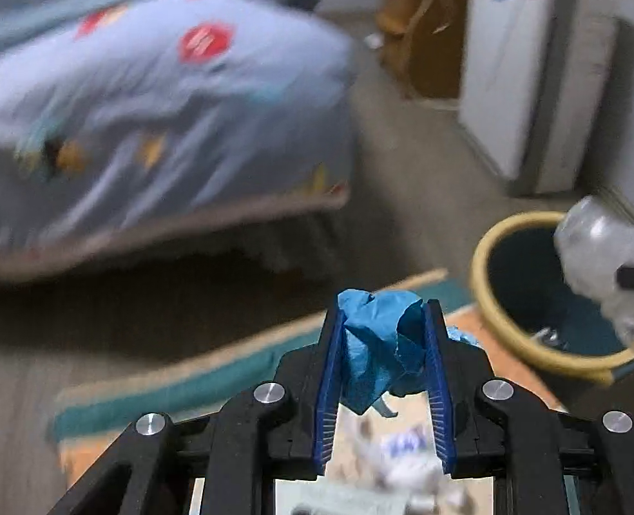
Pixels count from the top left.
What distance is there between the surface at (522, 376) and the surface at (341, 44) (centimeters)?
48.0 centimeters
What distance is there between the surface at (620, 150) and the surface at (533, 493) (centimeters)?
106.2 centimeters
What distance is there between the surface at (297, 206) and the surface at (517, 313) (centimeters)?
39.7 centimeters
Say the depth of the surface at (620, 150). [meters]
0.764 meters
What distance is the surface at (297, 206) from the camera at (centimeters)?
51.0 centimeters
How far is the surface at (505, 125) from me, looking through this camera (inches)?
34.2 inches
